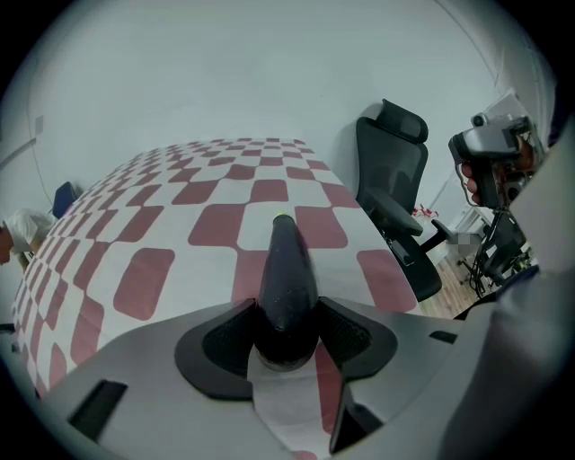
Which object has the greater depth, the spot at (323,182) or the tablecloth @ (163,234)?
The spot at (323,182) is further.
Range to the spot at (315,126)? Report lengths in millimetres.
Roughly 592mm from the viewpoint.
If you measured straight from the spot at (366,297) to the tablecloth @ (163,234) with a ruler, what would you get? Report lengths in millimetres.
Just about 256mm.
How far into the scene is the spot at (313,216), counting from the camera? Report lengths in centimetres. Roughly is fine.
Looks like 20cm.
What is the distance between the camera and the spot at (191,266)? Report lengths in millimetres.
Its depth is about 123mm.
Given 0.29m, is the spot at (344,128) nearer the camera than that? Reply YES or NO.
NO
